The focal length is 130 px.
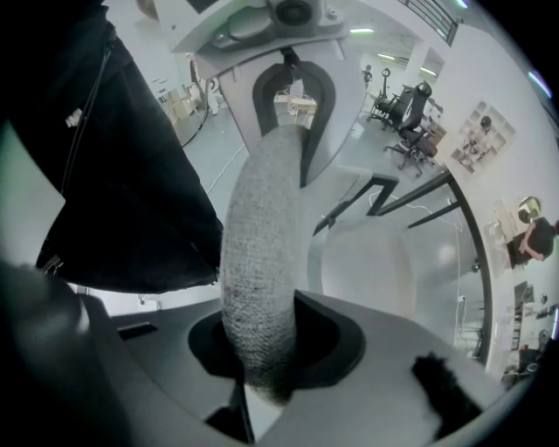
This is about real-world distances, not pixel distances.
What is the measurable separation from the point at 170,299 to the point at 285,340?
1.075 metres

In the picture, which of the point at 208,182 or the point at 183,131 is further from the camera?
the point at 183,131

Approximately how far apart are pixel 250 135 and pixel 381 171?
1.717 metres

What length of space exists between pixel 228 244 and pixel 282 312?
4.7 cm

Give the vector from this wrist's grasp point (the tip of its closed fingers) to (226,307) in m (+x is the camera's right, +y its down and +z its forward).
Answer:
(-0.020, -0.010, -0.050)

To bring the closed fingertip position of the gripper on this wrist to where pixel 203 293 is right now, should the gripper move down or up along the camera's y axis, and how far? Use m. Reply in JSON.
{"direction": "down", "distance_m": 0.395}

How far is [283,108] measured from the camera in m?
1.693

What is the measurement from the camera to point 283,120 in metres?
1.521

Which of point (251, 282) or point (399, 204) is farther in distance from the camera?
point (399, 204)

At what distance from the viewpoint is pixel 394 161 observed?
4.372ft

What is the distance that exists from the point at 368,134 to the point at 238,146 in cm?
190.7

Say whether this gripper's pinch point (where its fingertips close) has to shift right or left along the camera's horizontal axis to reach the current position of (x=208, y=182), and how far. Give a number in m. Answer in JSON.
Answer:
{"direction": "left", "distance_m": 0.612}

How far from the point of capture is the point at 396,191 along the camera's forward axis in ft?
3.578

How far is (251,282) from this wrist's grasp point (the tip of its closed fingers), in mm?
54

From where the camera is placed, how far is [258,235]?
0.217 feet

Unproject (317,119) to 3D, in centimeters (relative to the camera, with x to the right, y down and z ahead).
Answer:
(2.6, -7.4, 7.7)

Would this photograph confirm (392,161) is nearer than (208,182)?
No

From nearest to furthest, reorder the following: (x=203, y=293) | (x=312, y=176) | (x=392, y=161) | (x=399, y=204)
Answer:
(x=312, y=176)
(x=399, y=204)
(x=203, y=293)
(x=392, y=161)

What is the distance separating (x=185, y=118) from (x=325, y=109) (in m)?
3.137

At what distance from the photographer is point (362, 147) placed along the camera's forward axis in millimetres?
1406

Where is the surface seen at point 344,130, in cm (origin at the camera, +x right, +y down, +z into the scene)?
(4.6, -6.7, 7.7)

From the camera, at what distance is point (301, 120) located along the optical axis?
1511 mm

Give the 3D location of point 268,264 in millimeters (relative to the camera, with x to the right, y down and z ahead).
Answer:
(-6, 21, 65)

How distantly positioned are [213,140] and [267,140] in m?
1.700

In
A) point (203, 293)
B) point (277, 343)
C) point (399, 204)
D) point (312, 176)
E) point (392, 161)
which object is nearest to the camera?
point (277, 343)

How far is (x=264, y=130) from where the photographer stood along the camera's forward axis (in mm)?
87

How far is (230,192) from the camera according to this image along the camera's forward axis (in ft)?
3.202
